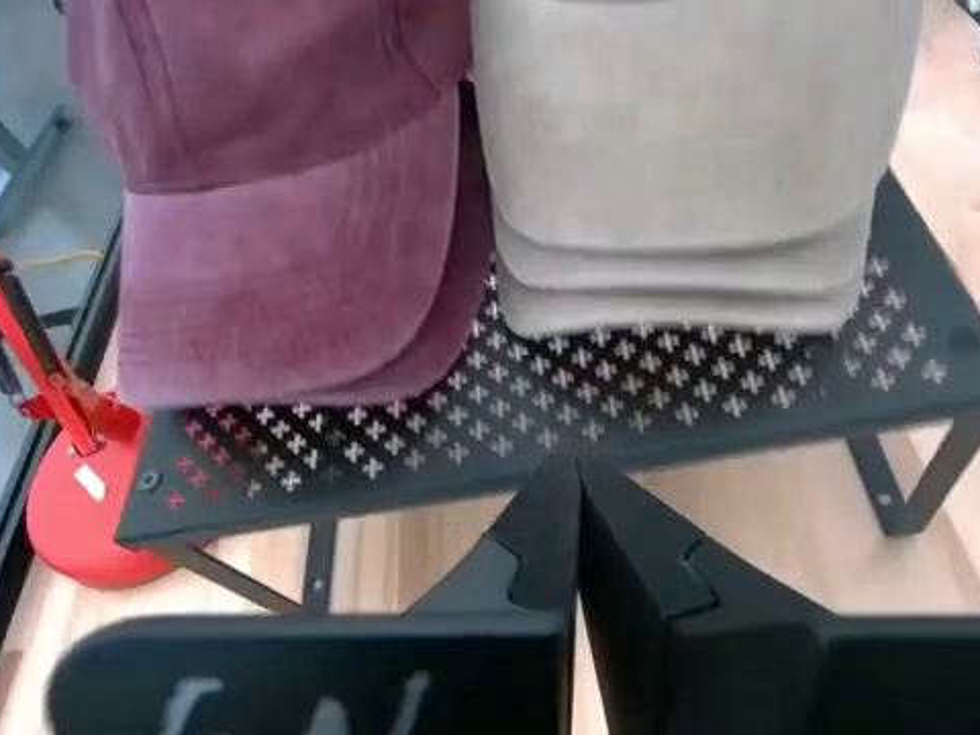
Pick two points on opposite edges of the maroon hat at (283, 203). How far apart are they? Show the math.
True size ≈ 11.8 cm
Edges: (125, 203), (454, 203)
Apparent size = 454 − 125 = 329 px
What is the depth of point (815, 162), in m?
0.189
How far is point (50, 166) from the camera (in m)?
2.557
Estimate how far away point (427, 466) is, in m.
0.235
